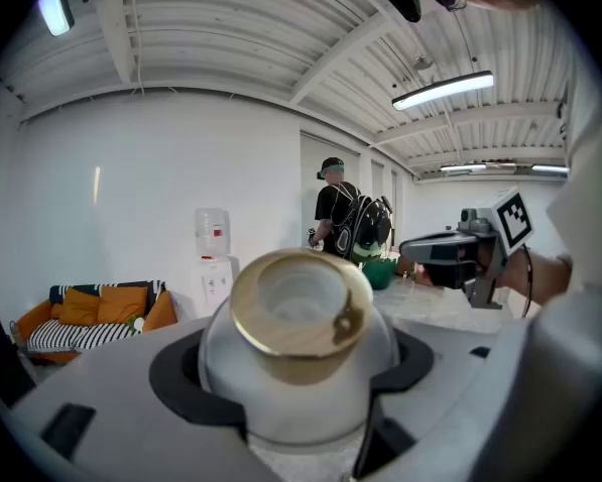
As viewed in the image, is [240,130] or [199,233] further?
[240,130]

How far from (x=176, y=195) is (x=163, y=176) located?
0.241m

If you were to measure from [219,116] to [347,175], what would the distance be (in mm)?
2311

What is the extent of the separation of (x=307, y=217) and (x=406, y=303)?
2.074 m

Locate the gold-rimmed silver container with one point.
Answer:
(297,352)

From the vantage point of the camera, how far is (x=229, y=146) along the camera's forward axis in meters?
1.463

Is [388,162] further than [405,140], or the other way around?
[388,162]

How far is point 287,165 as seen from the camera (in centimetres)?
188.4

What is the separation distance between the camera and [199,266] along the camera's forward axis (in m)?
1.180

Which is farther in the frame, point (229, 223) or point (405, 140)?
point (405, 140)

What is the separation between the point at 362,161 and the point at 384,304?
274.7 centimetres

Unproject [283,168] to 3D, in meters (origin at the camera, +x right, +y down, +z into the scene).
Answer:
(-0.221, -0.942, 1.861)

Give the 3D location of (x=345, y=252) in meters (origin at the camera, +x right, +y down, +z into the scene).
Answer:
(0.322, 0.085, 1.082)

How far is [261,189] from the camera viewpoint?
5.690 feet

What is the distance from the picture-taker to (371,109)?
6.060 ft

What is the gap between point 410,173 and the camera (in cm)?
408.7

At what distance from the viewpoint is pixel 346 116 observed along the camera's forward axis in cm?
208.1

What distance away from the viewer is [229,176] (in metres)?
1.517
